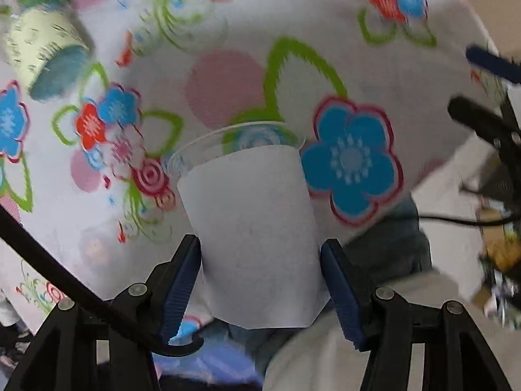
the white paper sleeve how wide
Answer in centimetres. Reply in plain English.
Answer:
That'd be about 5.5 centimeters.
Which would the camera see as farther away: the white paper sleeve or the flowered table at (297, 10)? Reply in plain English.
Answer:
The flowered table is farther.
